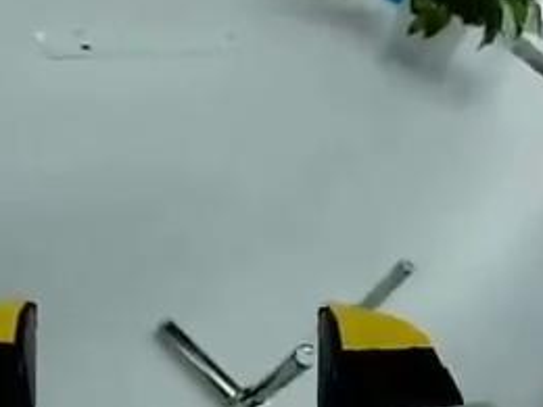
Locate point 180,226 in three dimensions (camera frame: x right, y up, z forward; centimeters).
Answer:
(-6.1, -1.6, 29.6)

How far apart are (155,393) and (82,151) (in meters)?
0.187

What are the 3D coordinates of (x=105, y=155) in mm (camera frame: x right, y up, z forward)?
(-123, 34, 312)

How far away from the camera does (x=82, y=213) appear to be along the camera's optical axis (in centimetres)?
26.6

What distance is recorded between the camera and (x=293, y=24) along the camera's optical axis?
0.707m

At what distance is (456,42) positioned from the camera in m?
0.781

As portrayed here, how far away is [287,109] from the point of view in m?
0.474

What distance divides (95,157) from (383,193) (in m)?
0.270

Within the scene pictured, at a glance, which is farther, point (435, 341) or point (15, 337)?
point (435, 341)

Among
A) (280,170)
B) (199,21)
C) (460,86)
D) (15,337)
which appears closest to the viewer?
(15,337)

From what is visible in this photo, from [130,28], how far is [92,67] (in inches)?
4.71

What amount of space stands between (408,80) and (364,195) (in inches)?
15.67

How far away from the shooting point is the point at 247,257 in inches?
11.86

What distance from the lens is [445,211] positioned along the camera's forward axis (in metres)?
0.452

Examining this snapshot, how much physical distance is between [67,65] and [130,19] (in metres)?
0.153

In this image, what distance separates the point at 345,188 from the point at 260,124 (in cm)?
10.6

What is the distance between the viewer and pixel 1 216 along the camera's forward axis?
0.234 metres

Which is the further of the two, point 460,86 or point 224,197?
point 460,86

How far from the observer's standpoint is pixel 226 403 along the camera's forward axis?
0.725ft

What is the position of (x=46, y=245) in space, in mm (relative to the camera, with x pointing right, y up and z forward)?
(-130, -29, 238)

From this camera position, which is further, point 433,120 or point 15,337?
point 433,120

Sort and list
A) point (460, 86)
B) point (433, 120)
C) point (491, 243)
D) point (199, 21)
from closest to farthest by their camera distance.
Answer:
point (491, 243)
point (199, 21)
point (433, 120)
point (460, 86)

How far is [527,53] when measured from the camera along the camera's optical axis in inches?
104.51
